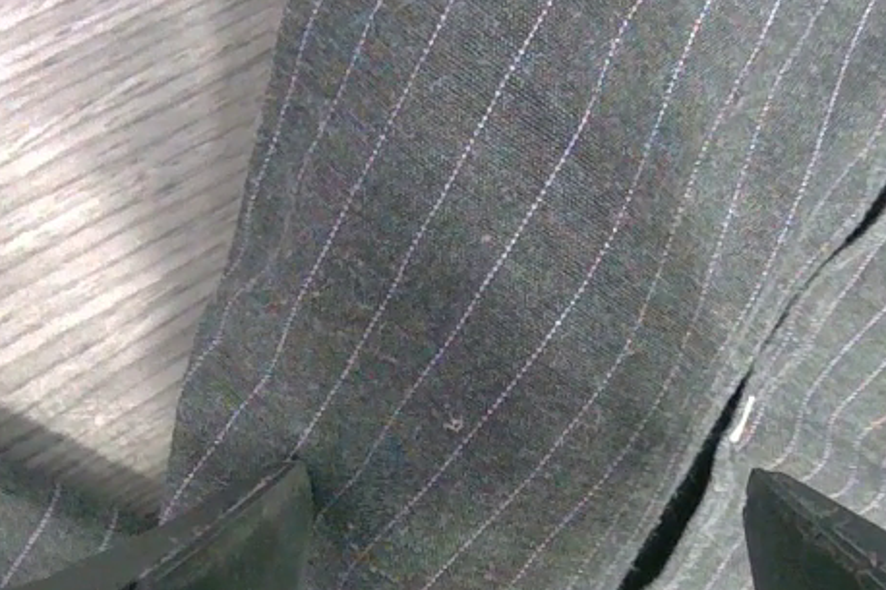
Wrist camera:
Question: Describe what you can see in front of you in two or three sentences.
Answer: Dark grey cloth with thin, light pinstripes fills most of the view, with a dark gap between folds or pieces of it on the right. A pale, wood-grained surface shows at the upper left. Two dark gripper fingertips reach in from the bottom edge.

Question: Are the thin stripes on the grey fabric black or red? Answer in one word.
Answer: Neither.

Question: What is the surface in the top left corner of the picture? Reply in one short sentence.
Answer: It is a pale grey surface with a wood-grain look.

